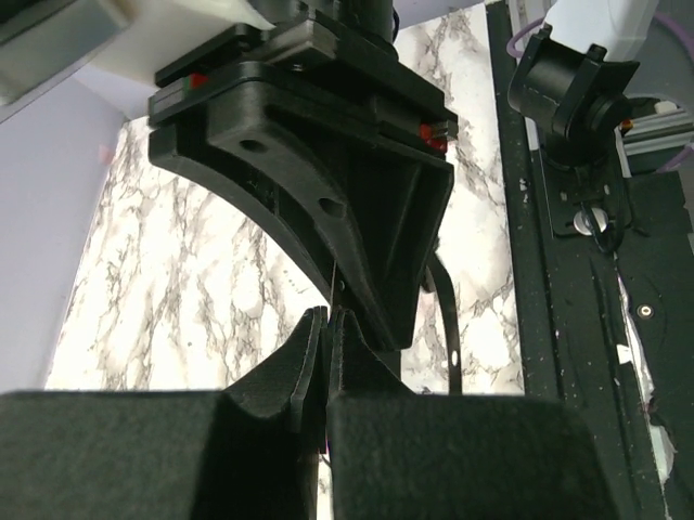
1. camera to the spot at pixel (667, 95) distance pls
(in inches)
~17.1 inches
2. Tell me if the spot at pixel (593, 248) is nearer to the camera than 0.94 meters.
yep
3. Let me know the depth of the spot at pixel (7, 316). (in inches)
~25.2 inches
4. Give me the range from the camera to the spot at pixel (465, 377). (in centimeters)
~41.7 centimeters
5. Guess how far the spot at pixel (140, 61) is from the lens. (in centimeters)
~11.9 centimeters
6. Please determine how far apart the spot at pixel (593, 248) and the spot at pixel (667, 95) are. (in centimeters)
~18.5 centimeters
